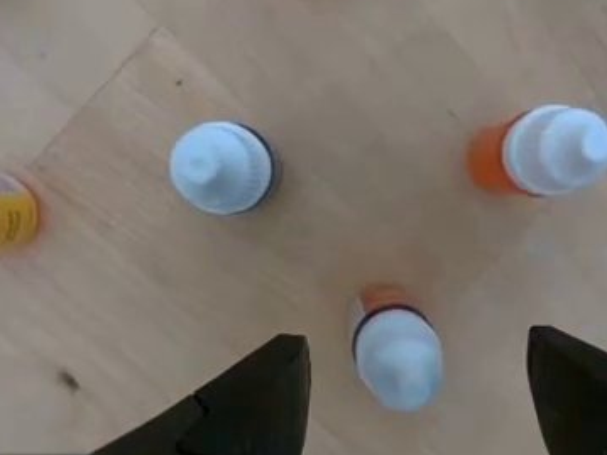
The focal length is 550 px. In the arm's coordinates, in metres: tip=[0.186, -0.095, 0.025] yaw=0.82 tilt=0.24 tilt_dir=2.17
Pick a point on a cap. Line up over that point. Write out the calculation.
Cap: at (220, 158)
Going straight down, the gripper lands at: (420, 346)
Error right in the picture ≈ -0.036 m
Error up in the picture ≈ 0.037 m
Picture right, in the arm's axes = (cos(yaw), sin(yaw)) = (cos(0.82), sin(0.82)) = (0.682, 0.731)
Picture up, in the arm's axes = (-sin(yaw), cos(yaw)) = (-0.731, 0.682)
Move = error right × picture right + error up × picture up = -0.036 × (0.682, 0.731) + 0.037 × (-0.731, 0.682) = (-0.052, -0.001) m
Target = tip + move = (0.186, -0.095) + (-0.052, -0.001) = (0.134, -0.096) m
Distance to move = √((-0.052)² + (-0.001)²) = 0.052 m
Lined up before the move (within 0.02 m)? 0.052 ≥ 0.02, so no
